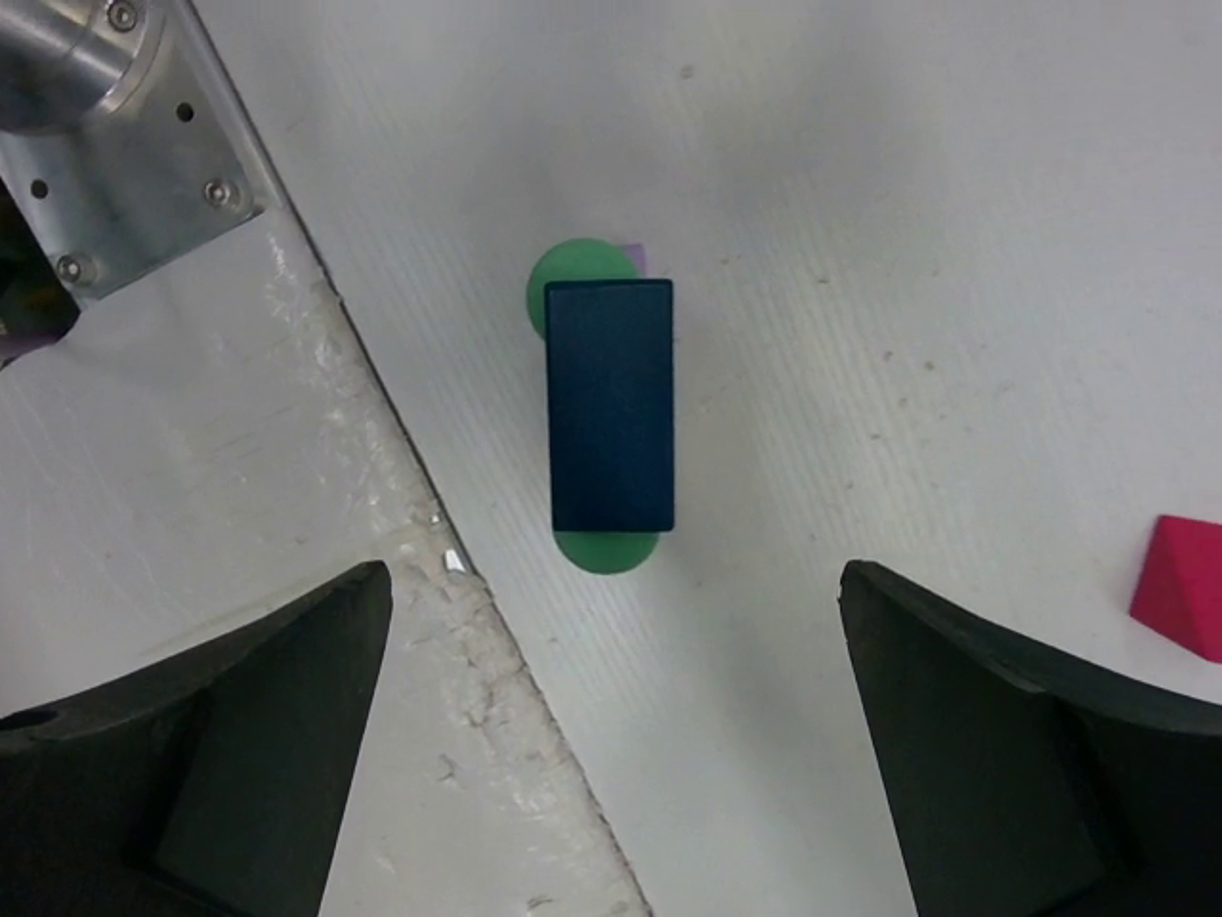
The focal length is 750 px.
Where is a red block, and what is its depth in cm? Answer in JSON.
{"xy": [1177, 600], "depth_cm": 26.3}
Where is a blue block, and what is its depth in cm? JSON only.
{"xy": [608, 325], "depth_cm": 17.3}
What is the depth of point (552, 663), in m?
0.29
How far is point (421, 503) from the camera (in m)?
0.28
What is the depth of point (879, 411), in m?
0.28
